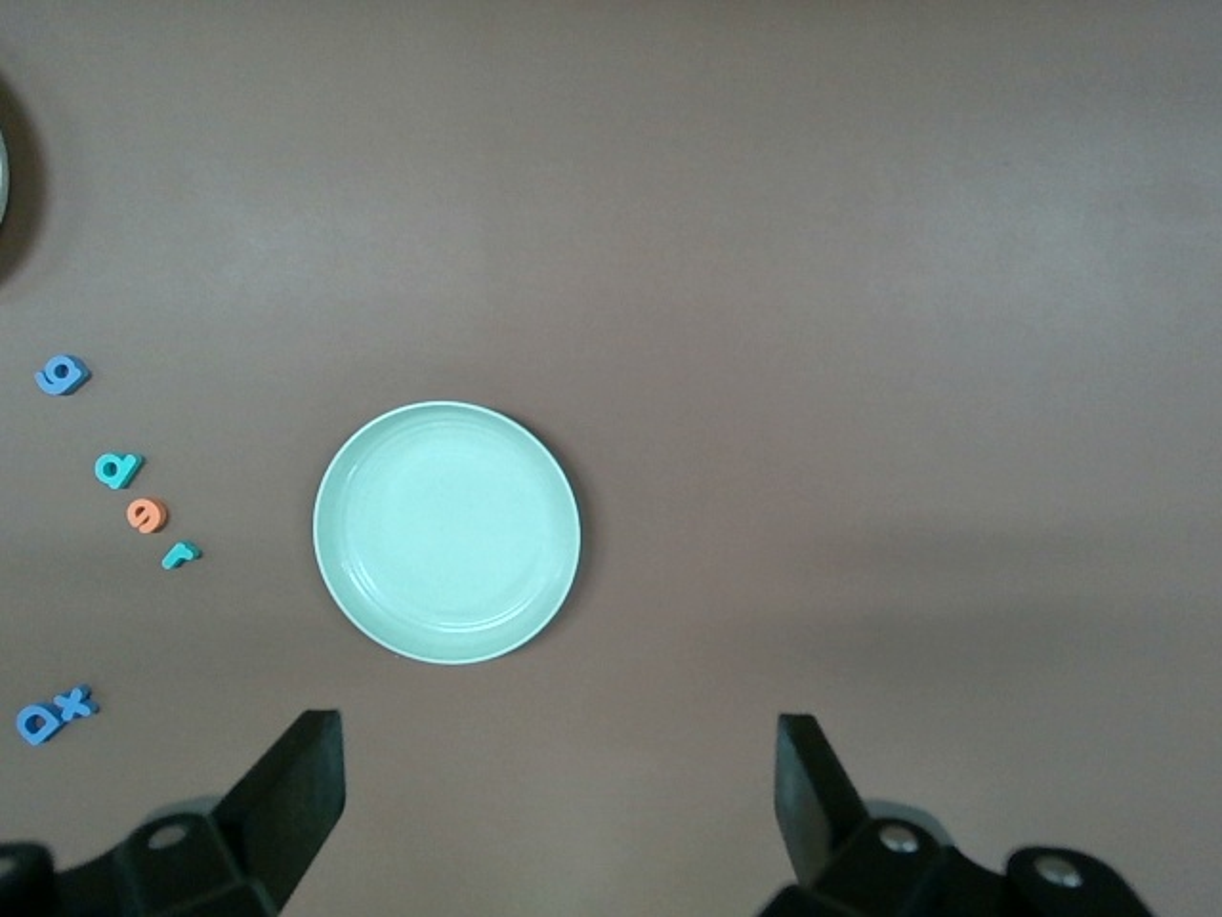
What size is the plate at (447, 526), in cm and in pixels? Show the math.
Actual size ≈ 19.8 cm
Edge pixels: (314, 533), (579, 533)
Apparent size = 579 − 314 = 265 px
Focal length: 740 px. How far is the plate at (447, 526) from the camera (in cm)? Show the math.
Distance from the camera = focal length × actual size ÷ apparent size = 740 × 19.8 ÷ 265 = 55.3 cm
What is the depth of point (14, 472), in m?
0.571
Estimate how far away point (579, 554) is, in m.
0.570
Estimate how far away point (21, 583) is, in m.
0.583
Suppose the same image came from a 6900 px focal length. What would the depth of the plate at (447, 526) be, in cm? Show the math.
Distance from the camera = focal length × actual size ÷ apparent size = 6900 × 19.8 ÷ 265 = 515.5 cm
